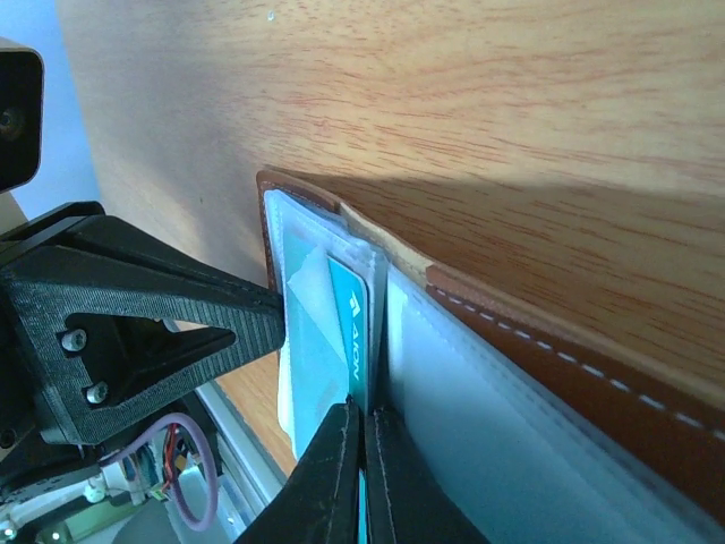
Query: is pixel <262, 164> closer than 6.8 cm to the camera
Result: No
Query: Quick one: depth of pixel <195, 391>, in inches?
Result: 13 in
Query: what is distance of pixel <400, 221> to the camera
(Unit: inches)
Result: 4 in
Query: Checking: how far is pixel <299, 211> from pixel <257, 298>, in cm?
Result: 4 cm
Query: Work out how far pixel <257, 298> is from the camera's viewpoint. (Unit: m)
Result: 0.15 m
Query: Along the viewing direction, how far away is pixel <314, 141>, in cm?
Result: 12 cm
